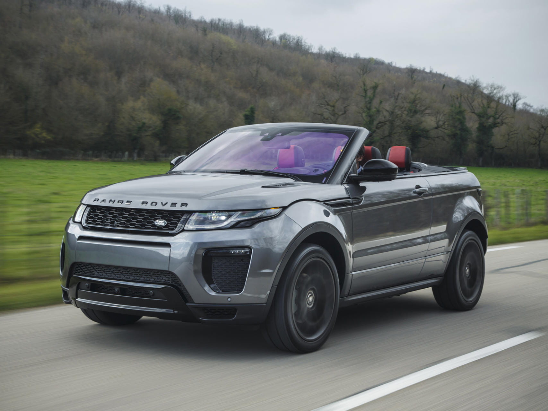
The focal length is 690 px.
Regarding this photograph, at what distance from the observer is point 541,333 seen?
5793mm

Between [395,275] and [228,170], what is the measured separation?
64.9 inches

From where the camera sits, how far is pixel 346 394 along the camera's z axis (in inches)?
156

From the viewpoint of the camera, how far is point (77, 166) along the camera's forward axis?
6674 centimetres

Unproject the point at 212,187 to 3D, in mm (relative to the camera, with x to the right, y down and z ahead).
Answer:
(-419, -124, 4740)

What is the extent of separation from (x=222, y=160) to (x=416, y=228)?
1.77 meters

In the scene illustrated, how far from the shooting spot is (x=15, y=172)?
49.0 meters

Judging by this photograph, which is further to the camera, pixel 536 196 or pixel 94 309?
pixel 536 196

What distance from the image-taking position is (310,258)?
4794mm

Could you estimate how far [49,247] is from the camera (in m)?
10.7

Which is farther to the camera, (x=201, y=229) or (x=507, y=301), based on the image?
(x=507, y=301)

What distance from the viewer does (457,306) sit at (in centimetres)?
676

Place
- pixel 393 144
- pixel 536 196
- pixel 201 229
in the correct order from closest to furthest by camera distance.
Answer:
1. pixel 201 229
2. pixel 536 196
3. pixel 393 144

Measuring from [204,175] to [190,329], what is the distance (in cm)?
123

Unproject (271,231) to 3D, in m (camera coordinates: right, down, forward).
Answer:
(-0.01, 0.17, 4.46)

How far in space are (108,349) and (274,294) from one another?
1.27 metres

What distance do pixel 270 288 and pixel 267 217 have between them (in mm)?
458

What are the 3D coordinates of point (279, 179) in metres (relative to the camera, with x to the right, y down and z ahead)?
(0.04, -0.19, 5.19)

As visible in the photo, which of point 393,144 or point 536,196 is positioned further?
point 393,144

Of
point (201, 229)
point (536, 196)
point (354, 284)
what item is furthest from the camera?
point (536, 196)

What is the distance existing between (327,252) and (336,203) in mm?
366

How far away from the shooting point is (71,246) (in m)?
4.68

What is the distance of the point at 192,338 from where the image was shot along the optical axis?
204 inches
